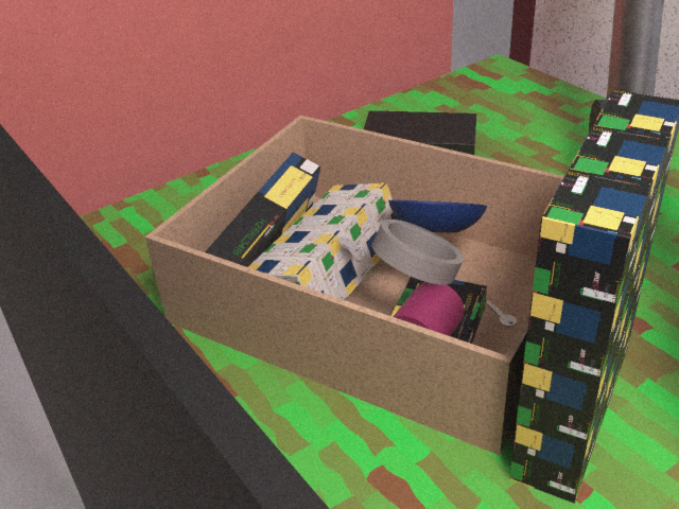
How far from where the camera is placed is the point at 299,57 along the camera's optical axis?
1.34m

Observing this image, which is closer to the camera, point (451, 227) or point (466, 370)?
point (466, 370)

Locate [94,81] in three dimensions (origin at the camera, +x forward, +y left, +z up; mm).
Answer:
(1142, 356, 252)

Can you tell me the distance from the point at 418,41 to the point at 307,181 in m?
0.69

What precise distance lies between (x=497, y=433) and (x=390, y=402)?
10.9 cm

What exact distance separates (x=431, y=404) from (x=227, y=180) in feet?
1.18

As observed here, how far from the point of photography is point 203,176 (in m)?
1.14

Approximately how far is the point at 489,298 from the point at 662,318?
0.612 ft

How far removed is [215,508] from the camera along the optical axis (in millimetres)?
383

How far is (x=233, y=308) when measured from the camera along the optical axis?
2.649ft

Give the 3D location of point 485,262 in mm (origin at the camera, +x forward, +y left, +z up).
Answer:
(941, -176, -10)

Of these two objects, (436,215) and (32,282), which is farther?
(436,215)

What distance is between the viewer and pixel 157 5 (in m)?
1.15

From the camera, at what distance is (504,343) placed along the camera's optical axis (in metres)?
0.83

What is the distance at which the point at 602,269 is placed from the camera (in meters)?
0.53

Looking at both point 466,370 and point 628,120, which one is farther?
point 466,370

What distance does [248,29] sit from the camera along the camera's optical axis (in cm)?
125.3
